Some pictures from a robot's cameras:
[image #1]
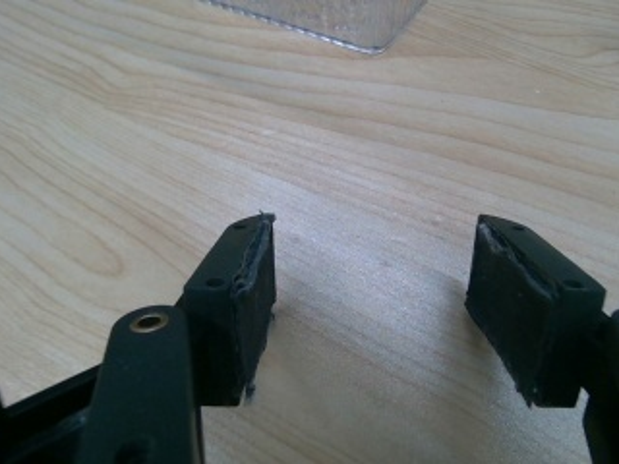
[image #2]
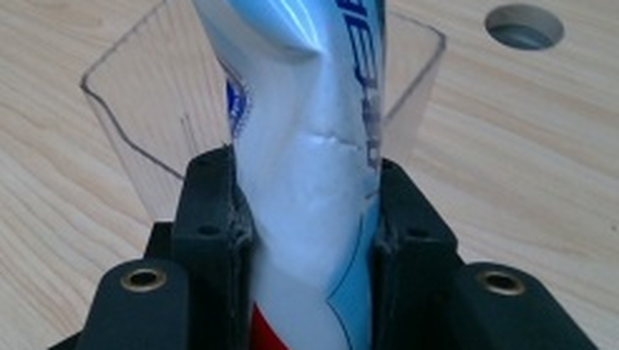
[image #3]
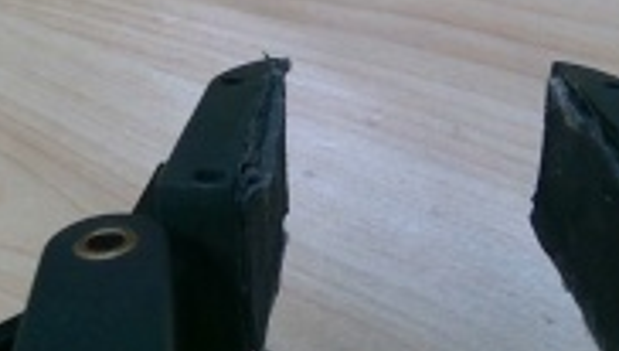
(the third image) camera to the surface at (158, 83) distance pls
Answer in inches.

7.5 inches or so.

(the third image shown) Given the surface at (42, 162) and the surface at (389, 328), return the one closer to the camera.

the surface at (389, 328)

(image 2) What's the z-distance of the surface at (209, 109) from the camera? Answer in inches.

The depth is 11.0 inches.

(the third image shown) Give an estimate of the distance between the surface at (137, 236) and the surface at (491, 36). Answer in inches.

They're about 5.3 inches apart.

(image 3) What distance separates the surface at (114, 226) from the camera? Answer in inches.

That's 2.9 inches.

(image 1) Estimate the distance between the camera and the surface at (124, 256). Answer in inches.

Somewhere near 4.9 inches.

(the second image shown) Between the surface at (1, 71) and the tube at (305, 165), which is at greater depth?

The surface at (1, 71), by depth.

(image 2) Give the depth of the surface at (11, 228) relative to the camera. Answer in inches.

11.2 inches from the camera.

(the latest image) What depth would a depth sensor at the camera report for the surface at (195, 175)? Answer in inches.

Approximately 3.1 inches.

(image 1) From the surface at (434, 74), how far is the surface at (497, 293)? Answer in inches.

Roughly 4.0 inches.

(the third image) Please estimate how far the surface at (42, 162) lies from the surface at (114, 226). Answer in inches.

About 4.6 inches.

